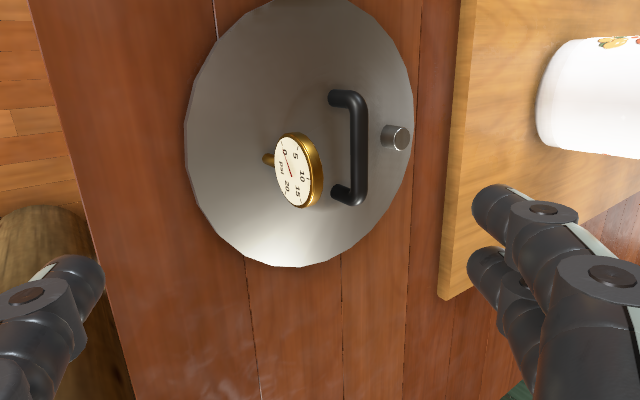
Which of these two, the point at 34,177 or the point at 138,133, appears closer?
the point at 138,133

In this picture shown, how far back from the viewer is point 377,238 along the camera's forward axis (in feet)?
1.59

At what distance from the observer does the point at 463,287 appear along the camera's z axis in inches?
23.57

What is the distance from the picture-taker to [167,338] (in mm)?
353

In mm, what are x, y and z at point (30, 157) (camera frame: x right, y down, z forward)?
(-769, -113, 1006)

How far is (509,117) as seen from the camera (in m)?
0.54

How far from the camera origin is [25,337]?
83 millimetres

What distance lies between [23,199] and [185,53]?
3.318 ft

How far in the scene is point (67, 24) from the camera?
25.0cm

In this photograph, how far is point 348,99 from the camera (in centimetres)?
31.7

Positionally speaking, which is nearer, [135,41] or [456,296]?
[135,41]

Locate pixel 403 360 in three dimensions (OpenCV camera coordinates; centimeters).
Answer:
(13.2, 25.3, 59.6)

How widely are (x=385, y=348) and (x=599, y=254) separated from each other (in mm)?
525

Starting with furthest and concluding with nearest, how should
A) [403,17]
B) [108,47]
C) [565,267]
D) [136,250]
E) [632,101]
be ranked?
[632,101]
[403,17]
[136,250]
[108,47]
[565,267]

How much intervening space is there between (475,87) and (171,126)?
371 millimetres

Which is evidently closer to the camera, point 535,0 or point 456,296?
point 535,0

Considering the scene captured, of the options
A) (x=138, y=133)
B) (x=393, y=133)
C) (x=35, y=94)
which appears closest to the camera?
(x=138, y=133)

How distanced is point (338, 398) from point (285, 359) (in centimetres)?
13.5

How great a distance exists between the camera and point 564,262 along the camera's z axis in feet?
0.25

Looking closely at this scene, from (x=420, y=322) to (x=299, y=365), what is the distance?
0.23 meters

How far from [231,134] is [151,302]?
0.17 metres

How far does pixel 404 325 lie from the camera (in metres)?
0.57

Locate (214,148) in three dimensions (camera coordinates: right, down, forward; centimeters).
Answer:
(-8.6, -4.2, 30.9)
